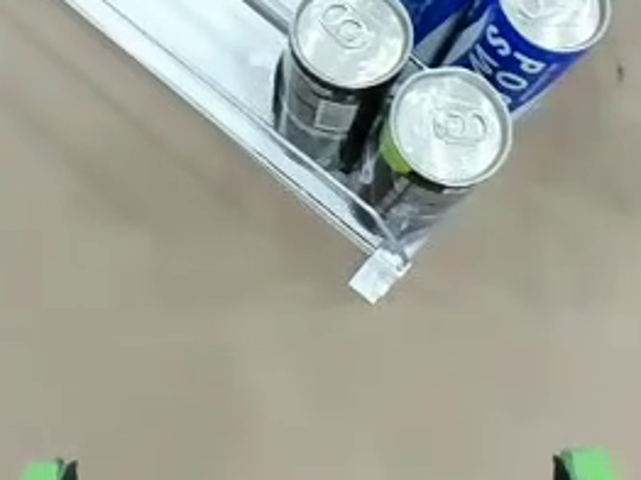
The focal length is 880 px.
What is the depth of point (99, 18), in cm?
47.9
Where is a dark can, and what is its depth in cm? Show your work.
Pixel: (351, 33)
Edges: (287, 42), (383, 92)
Apparent size = sqrt((383 - 287)^2 + (92 - 42)^2) = 108 px
Real size ≈ 4.5 cm
Depth = focal length * real size / apparent size = 880 * 4.5 / 108 = 36.7 cm
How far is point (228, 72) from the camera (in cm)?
47.9
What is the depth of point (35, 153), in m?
0.462
